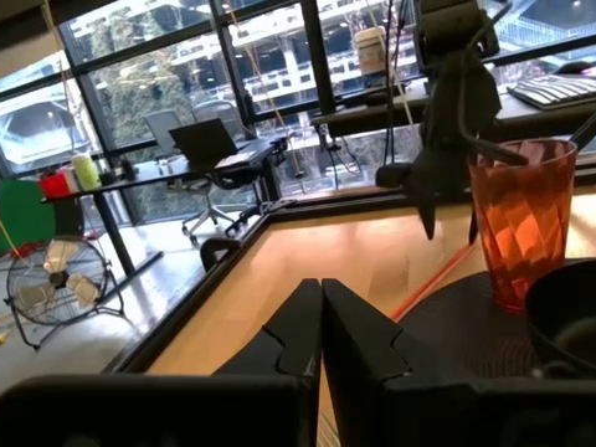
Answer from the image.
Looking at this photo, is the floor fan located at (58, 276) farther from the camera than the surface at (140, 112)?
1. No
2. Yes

1.

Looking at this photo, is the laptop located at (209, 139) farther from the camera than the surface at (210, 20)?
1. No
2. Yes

1.

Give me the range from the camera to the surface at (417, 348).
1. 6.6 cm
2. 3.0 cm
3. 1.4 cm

1.

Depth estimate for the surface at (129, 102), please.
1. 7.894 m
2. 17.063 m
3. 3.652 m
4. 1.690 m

3.

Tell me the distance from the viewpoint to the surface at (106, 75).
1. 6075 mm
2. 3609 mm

2.

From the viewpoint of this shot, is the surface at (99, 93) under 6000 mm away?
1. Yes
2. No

1.

